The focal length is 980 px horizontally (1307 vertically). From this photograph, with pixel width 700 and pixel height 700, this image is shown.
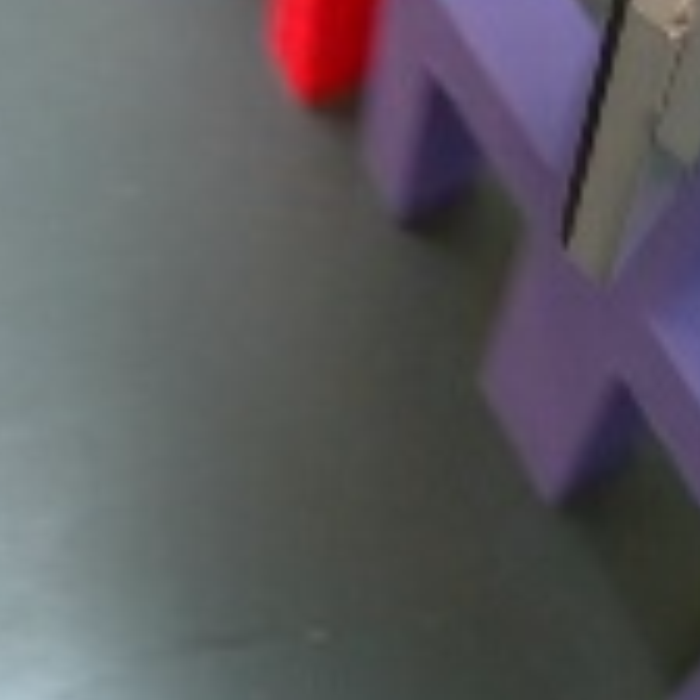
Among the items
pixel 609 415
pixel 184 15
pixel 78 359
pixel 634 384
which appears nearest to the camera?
pixel 634 384

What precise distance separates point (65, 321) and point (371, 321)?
81 mm

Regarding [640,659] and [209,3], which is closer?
[640,659]

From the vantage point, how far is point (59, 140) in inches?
10.89

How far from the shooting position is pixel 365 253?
0.274m

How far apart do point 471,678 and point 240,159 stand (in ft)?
0.410

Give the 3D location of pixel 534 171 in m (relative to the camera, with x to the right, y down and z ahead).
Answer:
(0.040, -0.029, 0.211)

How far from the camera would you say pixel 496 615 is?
0.783 feet

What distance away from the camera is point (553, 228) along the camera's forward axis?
0.210 metres

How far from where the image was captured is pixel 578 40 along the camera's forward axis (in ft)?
0.729

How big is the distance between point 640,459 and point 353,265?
85 mm

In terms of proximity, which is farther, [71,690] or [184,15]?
[184,15]

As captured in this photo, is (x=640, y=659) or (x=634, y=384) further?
(x=640, y=659)

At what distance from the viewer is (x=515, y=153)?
8.44 inches

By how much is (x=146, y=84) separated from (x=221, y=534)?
0.110m

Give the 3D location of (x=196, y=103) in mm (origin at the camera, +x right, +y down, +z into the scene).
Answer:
(-46, -56, 288)

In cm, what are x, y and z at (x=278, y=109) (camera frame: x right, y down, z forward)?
(-2.2, -5.5, 29.0)

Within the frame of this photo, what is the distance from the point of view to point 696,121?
0.114 m

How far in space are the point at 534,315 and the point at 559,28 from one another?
51 millimetres

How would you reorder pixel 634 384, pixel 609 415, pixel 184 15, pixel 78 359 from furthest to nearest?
pixel 184 15
pixel 78 359
pixel 609 415
pixel 634 384

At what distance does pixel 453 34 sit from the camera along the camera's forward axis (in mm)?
222

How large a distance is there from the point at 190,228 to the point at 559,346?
10.6 centimetres

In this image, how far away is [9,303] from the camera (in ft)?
0.836
